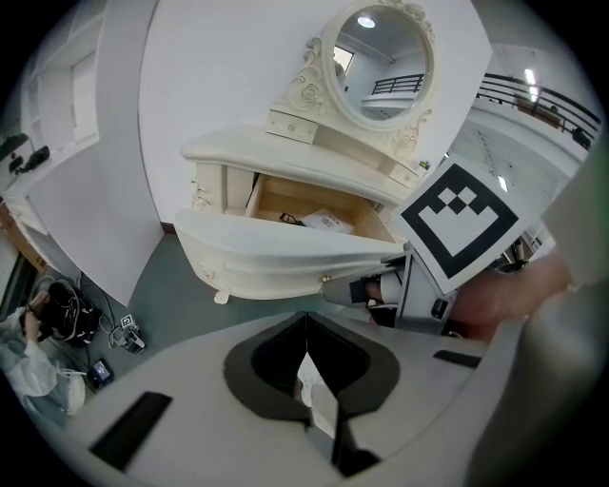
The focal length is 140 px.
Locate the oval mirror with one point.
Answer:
(381, 59)

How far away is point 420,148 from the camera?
1.807ft

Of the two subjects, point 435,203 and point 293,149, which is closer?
point 435,203

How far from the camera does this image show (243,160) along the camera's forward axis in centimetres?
22.3

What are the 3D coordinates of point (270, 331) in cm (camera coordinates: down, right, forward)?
(5.0, -2.0, 7.3)

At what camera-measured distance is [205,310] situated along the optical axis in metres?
0.612

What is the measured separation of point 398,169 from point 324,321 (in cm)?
71.7

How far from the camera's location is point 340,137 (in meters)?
0.474

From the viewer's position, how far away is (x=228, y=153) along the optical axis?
215mm

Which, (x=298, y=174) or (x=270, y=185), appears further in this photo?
(x=270, y=185)

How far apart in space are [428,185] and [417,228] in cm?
3.2

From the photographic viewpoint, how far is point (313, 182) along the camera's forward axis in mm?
267

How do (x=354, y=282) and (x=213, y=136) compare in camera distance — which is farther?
(x=213, y=136)

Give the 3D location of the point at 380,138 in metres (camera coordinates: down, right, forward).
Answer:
(-0.477, 0.338, 0.526)

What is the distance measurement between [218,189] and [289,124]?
32.9 centimetres

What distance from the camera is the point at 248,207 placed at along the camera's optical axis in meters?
0.217

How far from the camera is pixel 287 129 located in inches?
15.97

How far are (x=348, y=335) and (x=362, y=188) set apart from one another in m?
0.306
